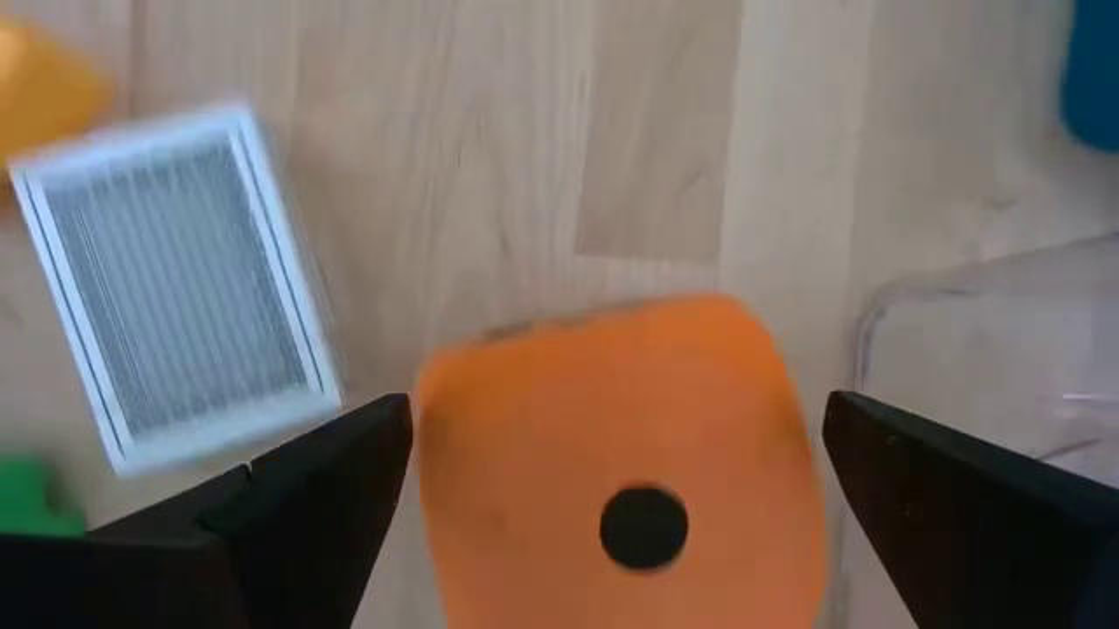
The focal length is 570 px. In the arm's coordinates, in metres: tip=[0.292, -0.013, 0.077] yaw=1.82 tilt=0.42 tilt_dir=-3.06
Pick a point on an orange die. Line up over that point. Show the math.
Orange die: at (625, 472)
Going straight down, the gripper lands at: (614, 411)
Error right in the image ≈ 0.001 m
Error up in the image ≈ -0.012 m
Image right, in the arm's axes = (cos(yaw), sin(yaw)) = (cos(1.82), sin(1.82)) = (-0.247, 0.969)
Image up, in the arm's axes = (-sin(yaw), cos(yaw)) = (-0.969, -0.247)
Move = error right × image right + error up × image up = 0.001 × (-0.247, 0.969) + (-0.012) × (-0.969, -0.247) = (0.011, 0.004) m
Target = tip + move = (0.292, -0.013) + (0.011, 0.004) = (0.303, -0.009) m
Distance to move = √(0.011² + 0.004²) = 0.012 m
Lined up before moving (within 0.02 m)? 0.012 < 0.02, so yes
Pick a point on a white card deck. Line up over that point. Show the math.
White card deck: at (175, 306)
Going straight down, the gripper lands at: (614, 411)
Error right in the image ≈ -0.115 m
Error up in the image ≈ 0.024 m
Image right, in the arm's axes = (cos(yaw), sin(yaw)) = (cos(1.82), sin(1.82)) = (-0.247, 0.969)
Image up, in the arm's axes = (-sin(yaw), cos(yaw)) = (-0.969, -0.247)
Move = error right × image right + error up × image up = -0.115 × (-0.247, 0.969) + 0.024 × (-0.969, -0.247) = (0.005, -0.117) m
Target = tip + move = (0.292, -0.013) + (0.005, -0.117) = (0.297, -0.130) m
Distance to move = √(0.005² + (-0.117)²) = 0.117 m
Lined up before moving (within 0.02 m)? 0.117 ≥ 0.02, so no
